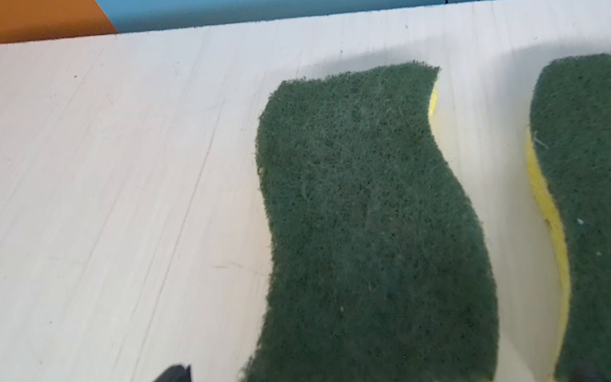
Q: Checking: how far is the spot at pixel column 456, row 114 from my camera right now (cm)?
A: about 17.2 cm
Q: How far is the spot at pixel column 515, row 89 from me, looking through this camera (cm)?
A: about 17.0 cm
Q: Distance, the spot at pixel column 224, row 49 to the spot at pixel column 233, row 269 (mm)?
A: about 124 mm
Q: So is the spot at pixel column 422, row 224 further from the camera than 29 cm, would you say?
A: nope
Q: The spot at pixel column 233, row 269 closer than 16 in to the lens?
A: yep
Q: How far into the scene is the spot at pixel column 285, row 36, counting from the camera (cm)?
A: about 23.1 cm
